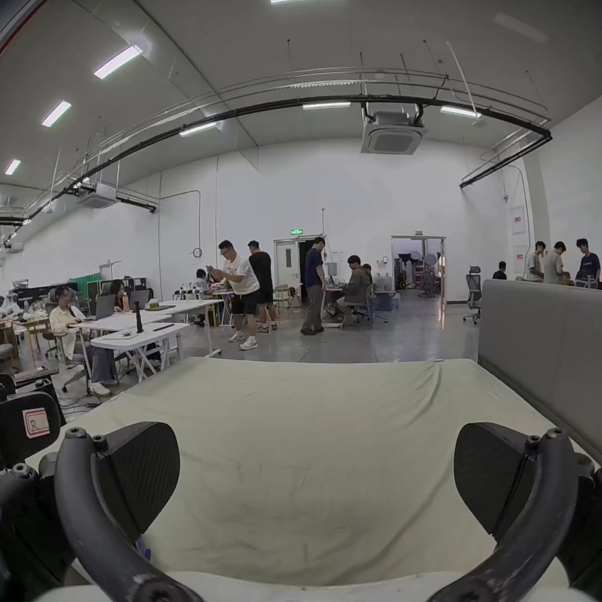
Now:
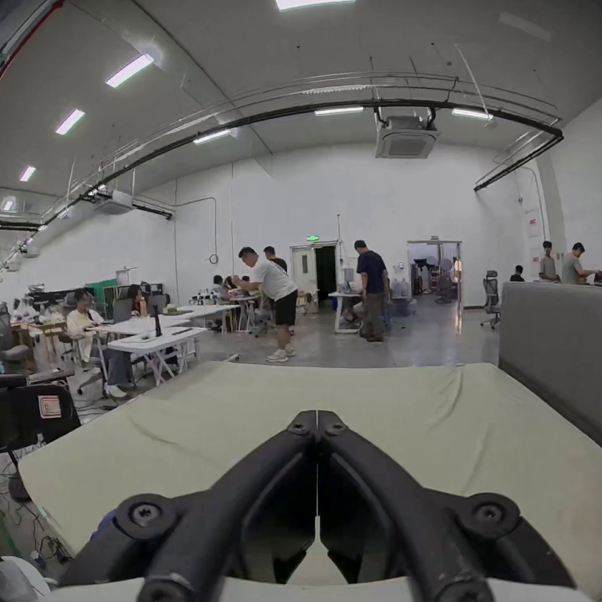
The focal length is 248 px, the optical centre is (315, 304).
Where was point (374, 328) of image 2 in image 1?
[356, 322]
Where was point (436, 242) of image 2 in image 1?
[420, 237]
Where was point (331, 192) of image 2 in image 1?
[315, 186]
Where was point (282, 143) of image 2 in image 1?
[268, 136]
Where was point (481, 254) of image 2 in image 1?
[465, 250]
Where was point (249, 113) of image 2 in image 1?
[236, 106]
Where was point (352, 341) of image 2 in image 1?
[334, 335]
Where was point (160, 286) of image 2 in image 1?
[143, 280]
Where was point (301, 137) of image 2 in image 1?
[287, 130]
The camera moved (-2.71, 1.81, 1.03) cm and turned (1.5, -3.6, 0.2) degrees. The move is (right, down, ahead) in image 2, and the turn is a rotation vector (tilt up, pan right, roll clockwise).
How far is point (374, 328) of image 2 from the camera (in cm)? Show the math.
Same point in image 1: (356, 322)
Lens distortion: small
Corrected for the turn = (356, 322) rotated by (-1.5, 3.6, -0.2) degrees = (372, 329)
Disparity in x = 372 - 374 = -2 px, too small to triangulate
Depth ≈ 404.5 cm
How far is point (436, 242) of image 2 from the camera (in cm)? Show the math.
Same point in image 1: (420, 237)
Lens distortion: too large to triangulate
Depth ≈ 665.8 cm
